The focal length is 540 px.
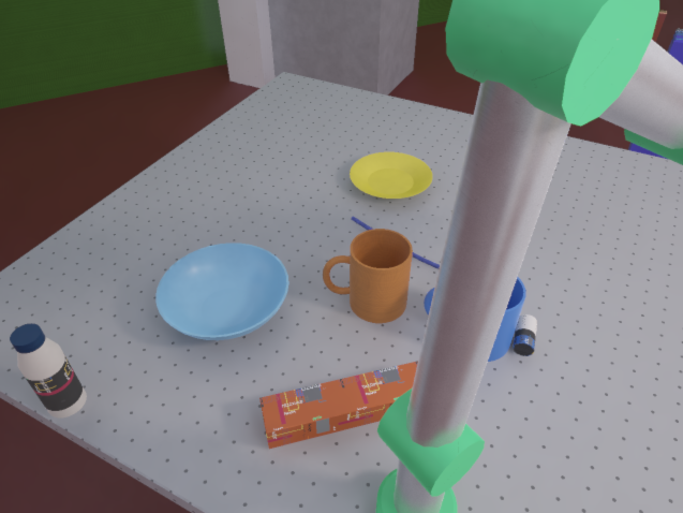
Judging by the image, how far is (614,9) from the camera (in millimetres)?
202

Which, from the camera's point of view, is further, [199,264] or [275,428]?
[199,264]

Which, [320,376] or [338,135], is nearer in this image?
[320,376]

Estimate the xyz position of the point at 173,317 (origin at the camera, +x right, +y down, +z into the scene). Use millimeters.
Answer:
(-221, 80, 714)

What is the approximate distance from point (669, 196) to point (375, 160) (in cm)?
51.8

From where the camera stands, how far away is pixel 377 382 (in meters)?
0.626

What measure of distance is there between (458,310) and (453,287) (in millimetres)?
16

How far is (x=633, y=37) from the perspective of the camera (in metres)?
0.222

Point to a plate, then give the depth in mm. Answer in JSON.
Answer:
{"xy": [390, 175], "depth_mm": 992}

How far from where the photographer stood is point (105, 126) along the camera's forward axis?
7.861ft

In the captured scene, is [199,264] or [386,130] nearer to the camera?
[199,264]

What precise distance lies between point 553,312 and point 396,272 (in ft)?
0.800

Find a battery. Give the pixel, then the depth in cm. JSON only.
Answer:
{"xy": [524, 335], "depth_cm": 68.8}

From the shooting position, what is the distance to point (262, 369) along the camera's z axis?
0.683m

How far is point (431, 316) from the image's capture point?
1.149 feet

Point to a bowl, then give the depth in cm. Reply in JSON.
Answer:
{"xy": [222, 291], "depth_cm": 77.8}

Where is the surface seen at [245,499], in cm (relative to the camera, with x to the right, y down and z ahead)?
(-10.0, 25.2, 56.3)

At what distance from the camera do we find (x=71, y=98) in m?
2.596

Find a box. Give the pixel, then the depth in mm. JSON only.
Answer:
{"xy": [333, 405], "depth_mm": 605}

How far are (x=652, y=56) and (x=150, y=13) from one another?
8.971ft

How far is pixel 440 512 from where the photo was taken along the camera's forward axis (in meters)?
0.518
